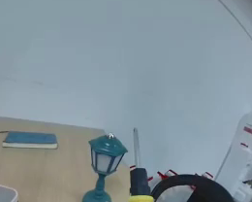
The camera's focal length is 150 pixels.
Relative to the camera, the spot at (165, 197) sits at a depth of 0.90 metres.
From the lens, the spot at (219, 85) is about 1.32 metres away.
Of the spot at (224, 200) and the spot at (246, 98), the one sitting further away is the spot at (246, 98).
